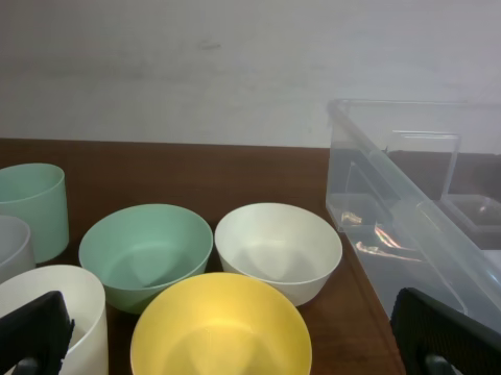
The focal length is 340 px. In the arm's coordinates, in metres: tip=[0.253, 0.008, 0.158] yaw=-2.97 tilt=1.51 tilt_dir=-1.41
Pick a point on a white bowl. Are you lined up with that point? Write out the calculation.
White bowl: pixel (279, 245)
Spot straight below the gripper: below the image
Offset right in the image ≈ 0.057 m
Offset up in the image ≈ 0.232 m
Image right, in the arm's axes = (cos(yaw), sin(yaw)) = (cos(-2.97), sin(-2.97)) = (-0.985, -0.171)
Image up, in the arm's axes = (-sin(yaw), cos(yaw)) = (0.171, -0.985)
Move = offset right × image right + offset up × image up = 0.057 × (-0.985, -0.171) + 0.232 × (0.171, -0.985) = (-0.016, -0.238) m
New position = tip + move = (0.253, 0.008) + (-0.016, -0.238) = (0.237, -0.230) m
Length of the move = √((-0.016)² + (-0.238)²) = 0.239 m
Lined up (within 0.02 m)? 0.239 ≥ 0.02, so no
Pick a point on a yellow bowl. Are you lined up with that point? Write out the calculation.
Yellow bowl: pixel (220, 327)
Spot straight below the gripper: below the image
Offset right in the image ≈ -0.003 m
Offset up in the image ≈ 0.122 m
Image right, in the arm's axes = (cos(yaw), sin(yaw)) = (cos(-2.97), sin(-2.97)) = (-0.985, -0.171)
Image up, in the arm's axes = (-sin(yaw), cos(yaw)) = (0.171, -0.985)
Move = offset right × image right + offset up × image up = -0.003 × (-0.985, -0.171) + 0.122 × (0.171, -0.985) = (0.024, -0.120) m
New position = tip + move = (0.253, 0.008) + (0.024, -0.120) = (0.277, -0.112) m
Length of the move = √(0.024² + (-0.120)²) = 0.122 m
Lined up (within 0.02 m)? 0.122 ≥ 0.02, so no
